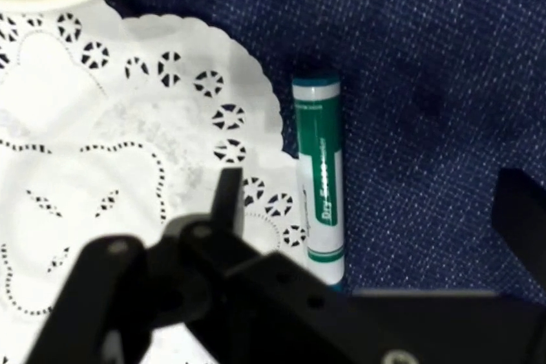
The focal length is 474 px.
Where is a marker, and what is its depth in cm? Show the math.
Pixel: (320, 168)
Edges: (300, 181), (342, 180)
Span in the image = sqrt((342 - 300)^2 + (181 - 180)^2) = 42 px
Physical span ≈ 1.8 cm
Depth = focal length * physical span / span in the image = 474 * 1.8 / 42 = 20.3 cm
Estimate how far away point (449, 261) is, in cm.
22.2
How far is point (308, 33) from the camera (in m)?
0.196
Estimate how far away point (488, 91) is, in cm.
19.3
